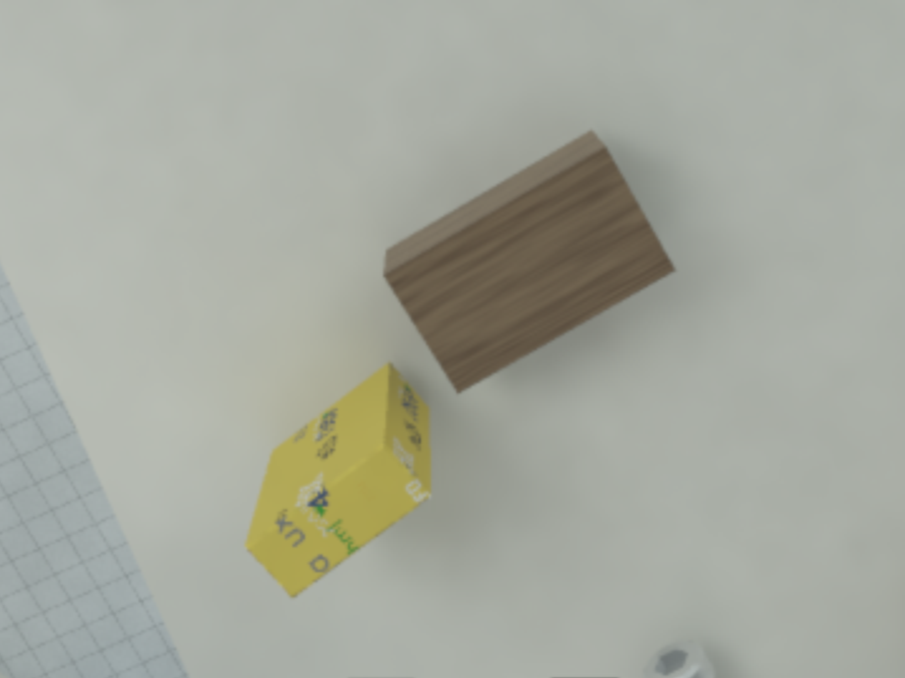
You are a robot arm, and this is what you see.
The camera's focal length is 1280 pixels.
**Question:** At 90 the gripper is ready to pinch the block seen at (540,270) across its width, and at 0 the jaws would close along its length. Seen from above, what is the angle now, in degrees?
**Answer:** 30 degrees

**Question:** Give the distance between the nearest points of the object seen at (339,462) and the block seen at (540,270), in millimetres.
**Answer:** 13 mm

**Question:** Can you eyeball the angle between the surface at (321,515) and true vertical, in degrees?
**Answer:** 89 degrees

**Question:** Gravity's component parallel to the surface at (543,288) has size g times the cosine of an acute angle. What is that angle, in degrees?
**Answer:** 90 degrees

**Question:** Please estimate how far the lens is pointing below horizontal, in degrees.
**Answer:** 72 degrees

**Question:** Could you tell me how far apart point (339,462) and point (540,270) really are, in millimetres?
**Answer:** 66 mm

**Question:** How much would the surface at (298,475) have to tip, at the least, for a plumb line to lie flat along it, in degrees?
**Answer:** 0 degrees

